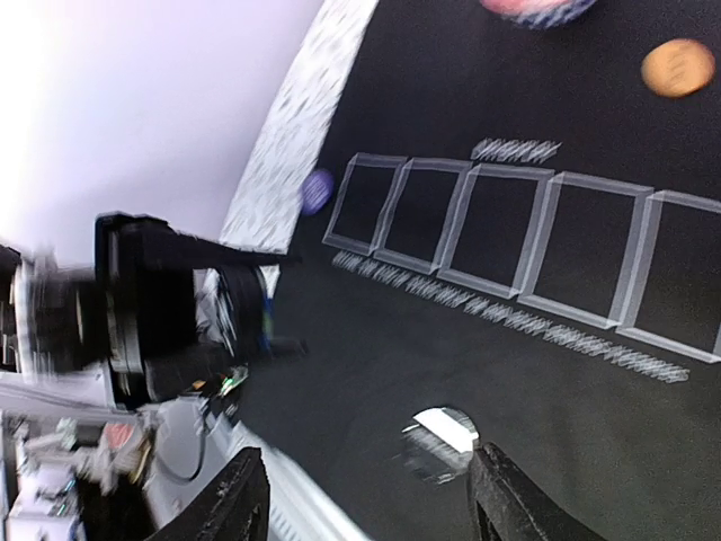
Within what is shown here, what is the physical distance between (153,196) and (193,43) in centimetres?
28.2

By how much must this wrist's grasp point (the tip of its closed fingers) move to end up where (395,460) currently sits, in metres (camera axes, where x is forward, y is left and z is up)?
(0.212, -0.028, -0.115)

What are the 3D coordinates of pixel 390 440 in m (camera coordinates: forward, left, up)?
(0.315, -0.024, -0.151)

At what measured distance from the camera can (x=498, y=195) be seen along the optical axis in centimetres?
29.3

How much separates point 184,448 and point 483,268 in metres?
0.631

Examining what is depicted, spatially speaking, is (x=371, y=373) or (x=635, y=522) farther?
(x=371, y=373)

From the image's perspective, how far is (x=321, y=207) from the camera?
43.7cm

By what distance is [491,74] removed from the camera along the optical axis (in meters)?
0.316

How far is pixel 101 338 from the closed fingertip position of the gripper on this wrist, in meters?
0.146

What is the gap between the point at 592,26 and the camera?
0.248m

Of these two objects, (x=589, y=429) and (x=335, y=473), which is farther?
(x=335, y=473)

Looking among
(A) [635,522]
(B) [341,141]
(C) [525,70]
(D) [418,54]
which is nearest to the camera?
(A) [635,522]

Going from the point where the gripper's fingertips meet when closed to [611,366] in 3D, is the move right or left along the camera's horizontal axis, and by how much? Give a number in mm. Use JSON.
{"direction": "right", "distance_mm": 159}

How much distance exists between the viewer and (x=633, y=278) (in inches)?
8.20

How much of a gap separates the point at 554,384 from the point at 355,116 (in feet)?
1.173

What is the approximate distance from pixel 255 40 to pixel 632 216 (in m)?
0.680

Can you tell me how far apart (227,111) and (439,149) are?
470 millimetres

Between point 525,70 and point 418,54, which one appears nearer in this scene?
point 525,70

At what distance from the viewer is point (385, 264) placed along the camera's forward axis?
0.362 metres

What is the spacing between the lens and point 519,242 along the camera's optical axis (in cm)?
27.3

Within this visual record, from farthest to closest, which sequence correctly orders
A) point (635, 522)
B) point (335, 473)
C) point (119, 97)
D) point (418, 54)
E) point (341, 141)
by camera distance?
point (119, 97)
point (341, 141)
point (418, 54)
point (335, 473)
point (635, 522)

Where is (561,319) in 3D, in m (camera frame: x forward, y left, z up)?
(0.239, -0.137, -0.035)

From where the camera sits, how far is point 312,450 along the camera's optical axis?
0.377 meters

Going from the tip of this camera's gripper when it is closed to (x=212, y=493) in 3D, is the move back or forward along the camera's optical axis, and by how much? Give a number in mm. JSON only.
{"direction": "back", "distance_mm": 25}

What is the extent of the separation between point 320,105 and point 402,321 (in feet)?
1.132

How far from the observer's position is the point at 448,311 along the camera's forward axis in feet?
1.000

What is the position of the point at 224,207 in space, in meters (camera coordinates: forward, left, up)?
(0.695, 0.262, 0.114)
